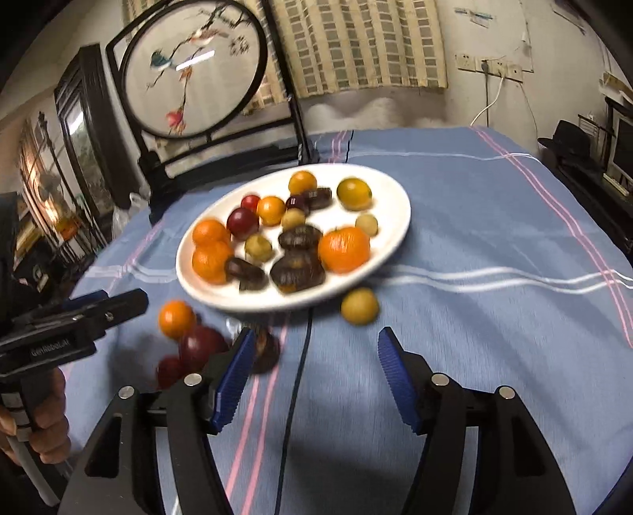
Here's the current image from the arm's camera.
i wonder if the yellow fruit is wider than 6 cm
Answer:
no
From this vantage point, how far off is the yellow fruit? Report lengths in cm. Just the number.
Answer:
16.5
